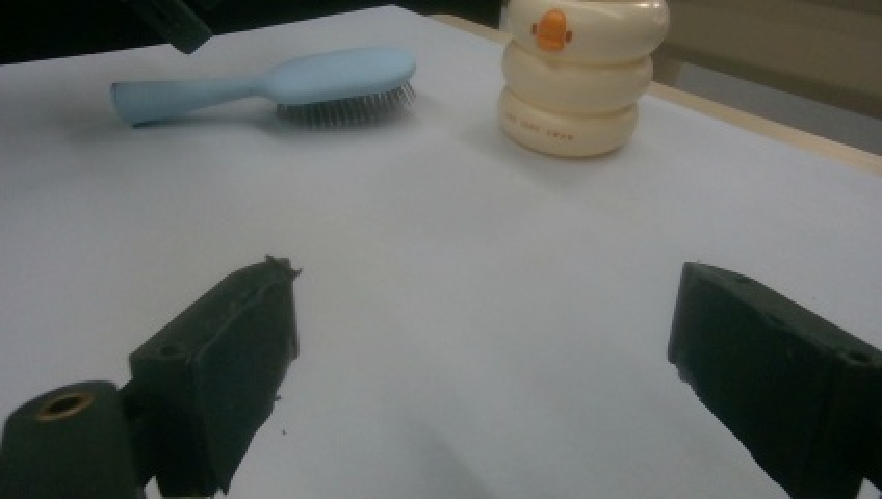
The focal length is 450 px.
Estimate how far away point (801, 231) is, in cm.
26.8
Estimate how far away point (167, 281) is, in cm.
21.8
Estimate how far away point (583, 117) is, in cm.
29.9
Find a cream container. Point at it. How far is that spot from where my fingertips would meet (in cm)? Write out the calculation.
Where the fingertips would meet: pixel (475, 284), depth ≈ 11.2 cm
Cream container: pixel (577, 63), depth ≈ 27.8 cm
Ahead = object depth − fingertip depth = 27.8 − 11.2 = 16.6 cm
Right of the fingertips ≈ 7.6 cm
Down from the fingertips ≈ -12.4 cm
Distance = √(ahead² + right² + down²) = √(16.6² + 7.6² + (-12.4)²) = 22.1 cm
